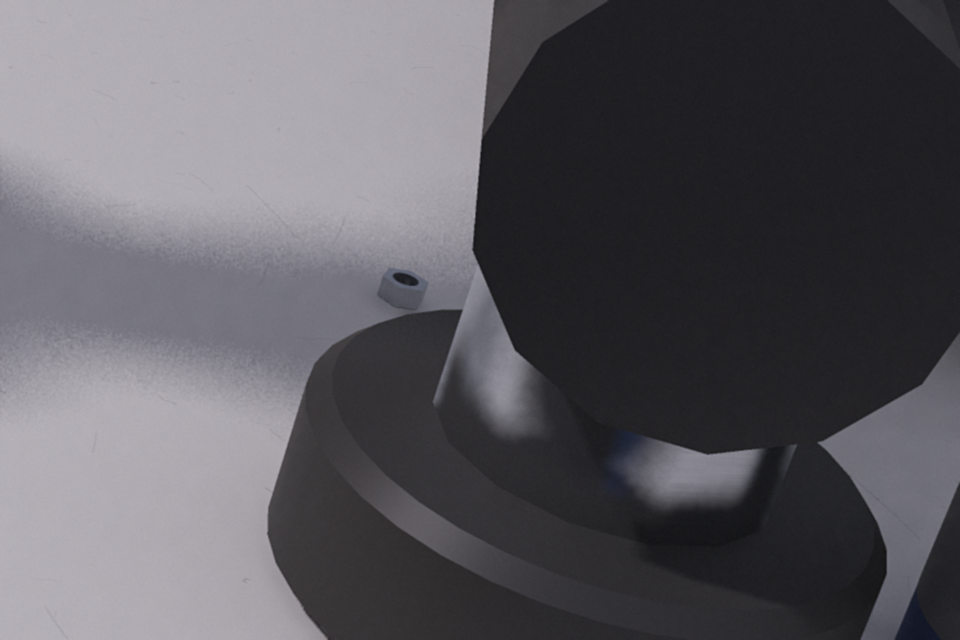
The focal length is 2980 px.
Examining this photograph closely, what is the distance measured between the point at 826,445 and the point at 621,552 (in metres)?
0.160

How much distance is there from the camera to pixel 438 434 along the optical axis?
0.538 metres

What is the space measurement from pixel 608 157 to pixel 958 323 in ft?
0.212

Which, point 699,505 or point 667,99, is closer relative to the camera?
point 667,99

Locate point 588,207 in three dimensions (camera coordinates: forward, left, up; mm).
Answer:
(482, -18, 18)

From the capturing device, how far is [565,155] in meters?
0.479

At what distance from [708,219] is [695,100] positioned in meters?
0.021

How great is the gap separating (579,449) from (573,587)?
0.087 feet

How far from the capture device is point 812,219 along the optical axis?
0.482 metres

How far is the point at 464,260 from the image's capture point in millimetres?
701

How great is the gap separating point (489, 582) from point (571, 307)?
51 millimetres

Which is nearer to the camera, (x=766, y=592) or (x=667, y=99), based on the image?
(x=667, y=99)

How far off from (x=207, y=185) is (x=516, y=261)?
0.222 meters

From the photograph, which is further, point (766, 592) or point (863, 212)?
point (766, 592)

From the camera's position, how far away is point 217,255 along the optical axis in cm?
66.3

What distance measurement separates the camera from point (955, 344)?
0.745m

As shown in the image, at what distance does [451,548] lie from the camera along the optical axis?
50.8 cm

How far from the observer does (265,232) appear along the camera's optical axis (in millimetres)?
682

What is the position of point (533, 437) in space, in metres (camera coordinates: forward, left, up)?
(0.521, -0.009, -0.021)

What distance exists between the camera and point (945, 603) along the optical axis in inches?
22.39

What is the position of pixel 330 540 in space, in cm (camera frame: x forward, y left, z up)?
(52.5, 2.6, -3.9)
